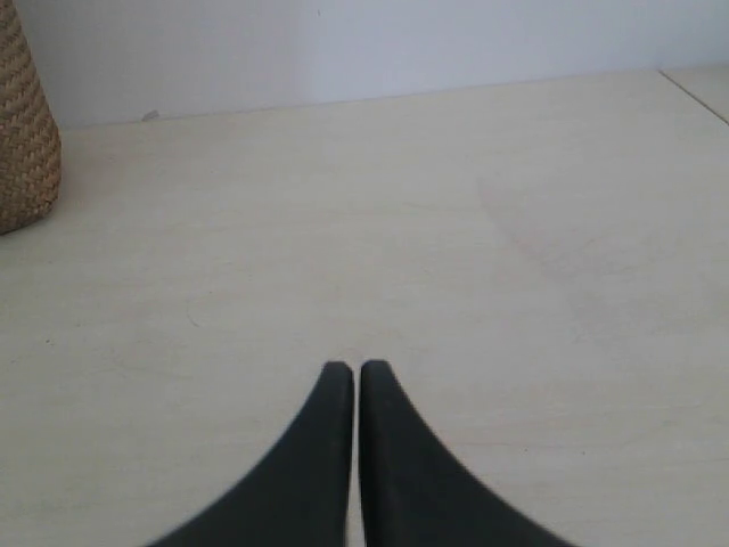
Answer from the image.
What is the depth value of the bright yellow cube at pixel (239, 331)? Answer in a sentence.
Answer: No bright yellow cube in view, so I can't say.
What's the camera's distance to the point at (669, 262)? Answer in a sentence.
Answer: The point at (669, 262) lies at roughly 38.1cm from the camera.
